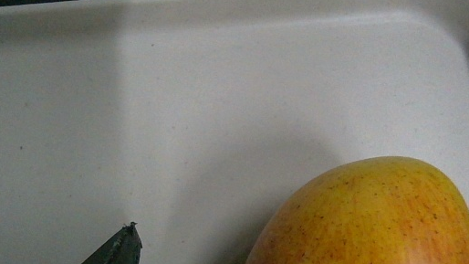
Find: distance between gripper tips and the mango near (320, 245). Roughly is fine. 3 centimetres.
